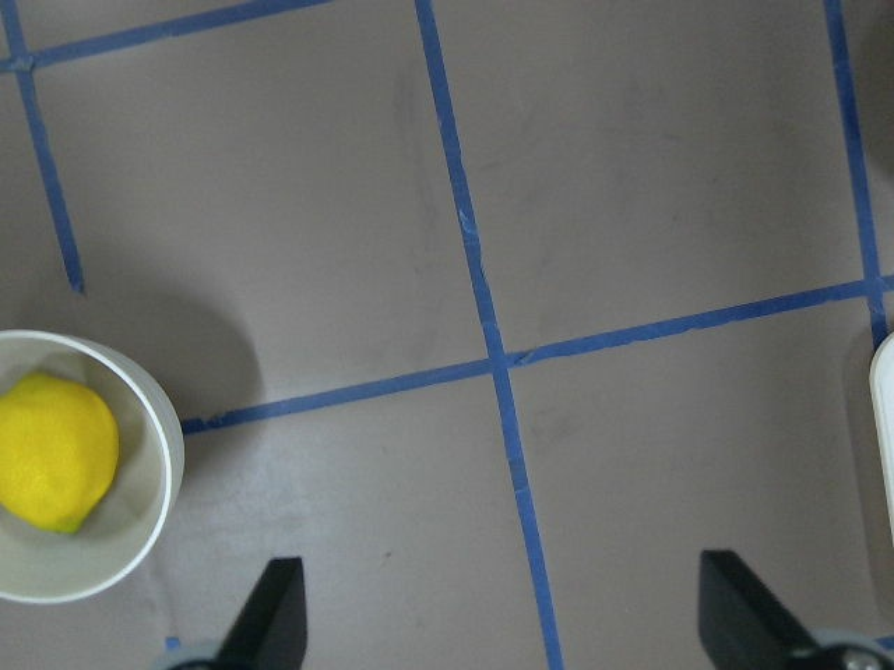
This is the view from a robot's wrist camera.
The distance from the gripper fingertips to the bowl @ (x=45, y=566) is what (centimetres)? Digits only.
33.2

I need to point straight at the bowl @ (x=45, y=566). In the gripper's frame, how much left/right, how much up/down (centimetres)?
left 24.5 / down 9.8

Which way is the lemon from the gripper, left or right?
left

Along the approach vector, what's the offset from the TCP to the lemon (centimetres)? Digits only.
19.7

